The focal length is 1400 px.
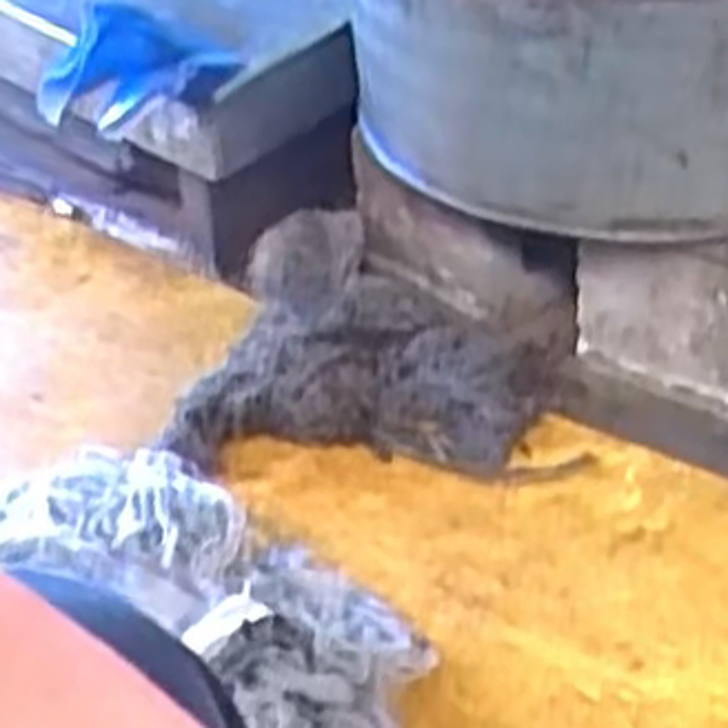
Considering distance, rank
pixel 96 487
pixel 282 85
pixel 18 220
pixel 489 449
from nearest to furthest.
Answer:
pixel 96 487 → pixel 489 449 → pixel 282 85 → pixel 18 220

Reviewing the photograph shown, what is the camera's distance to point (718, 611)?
39.11 inches

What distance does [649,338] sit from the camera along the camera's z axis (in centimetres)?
119.0

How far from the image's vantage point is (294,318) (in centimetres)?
131.7

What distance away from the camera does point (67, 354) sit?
4.513 feet

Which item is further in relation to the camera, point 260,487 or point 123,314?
point 123,314

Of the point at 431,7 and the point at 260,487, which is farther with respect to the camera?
the point at 260,487

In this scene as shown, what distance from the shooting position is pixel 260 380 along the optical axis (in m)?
1.20

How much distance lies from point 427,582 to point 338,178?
1.638 ft

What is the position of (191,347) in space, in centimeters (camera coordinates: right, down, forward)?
(-16.3, -1.5, 137.1)

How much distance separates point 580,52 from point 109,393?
571 mm

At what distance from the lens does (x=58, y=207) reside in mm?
1615

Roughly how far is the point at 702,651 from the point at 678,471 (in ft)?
0.59

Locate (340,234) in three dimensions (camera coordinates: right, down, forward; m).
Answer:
(-0.022, -0.129, 1.419)

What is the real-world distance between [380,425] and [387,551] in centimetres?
13.7

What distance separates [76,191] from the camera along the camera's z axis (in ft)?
5.36

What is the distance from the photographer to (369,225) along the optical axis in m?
1.38

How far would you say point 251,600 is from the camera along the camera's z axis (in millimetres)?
921

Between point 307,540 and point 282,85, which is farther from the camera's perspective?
point 282,85

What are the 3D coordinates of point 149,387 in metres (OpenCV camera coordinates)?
(-0.195, 0.023, 1.317)

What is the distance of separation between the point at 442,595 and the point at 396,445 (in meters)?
0.18

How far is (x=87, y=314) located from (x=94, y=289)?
42 millimetres

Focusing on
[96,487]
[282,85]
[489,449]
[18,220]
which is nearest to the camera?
[96,487]
